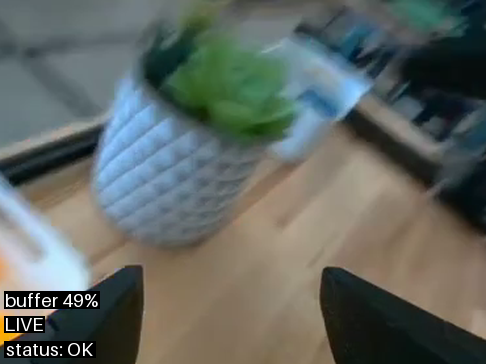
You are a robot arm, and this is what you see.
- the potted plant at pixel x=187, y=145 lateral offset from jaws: 2.1 cm to the left
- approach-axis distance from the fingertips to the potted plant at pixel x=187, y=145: 19.9 cm
